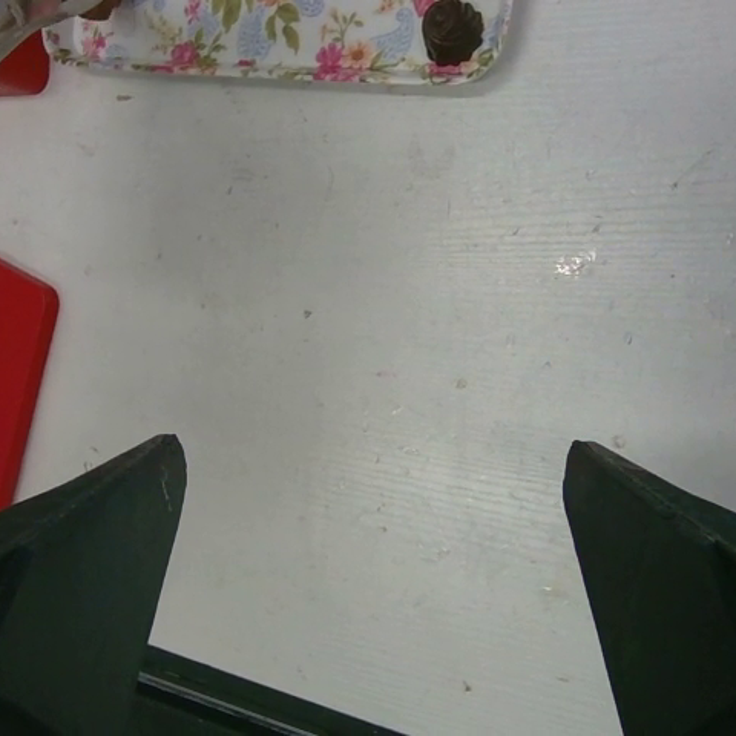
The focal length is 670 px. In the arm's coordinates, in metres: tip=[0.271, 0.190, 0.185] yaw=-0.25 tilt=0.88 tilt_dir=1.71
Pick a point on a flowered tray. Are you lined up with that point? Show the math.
Flowered tray: pixel (384, 42)
Where the gripper would land if lowered vertically: (541, 377)
Offset right in the image: about -0.079 m
Offset up in the image: about 0.165 m
Image right, in the arm's axes = (cos(yaw), sin(yaw)) = (cos(-0.25), sin(-0.25)) = (0.969, -0.247)
Image up, in the arm's axes = (-sin(yaw), cos(yaw)) = (0.247, 0.969)
Move = offset right * image right + offset up * image up = -0.079 * (0.969, -0.247) + 0.165 * (0.247, 0.969) = (-0.036, 0.179) m
Target = tip + move = (0.271, 0.190) + (-0.036, 0.179) = (0.235, 0.369) m
Distance to move = sqrt((-0.036)^2 + 0.179^2) = 0.183 m
Lined up (within 0.02 m)? 0.183 >= 0.02, so no
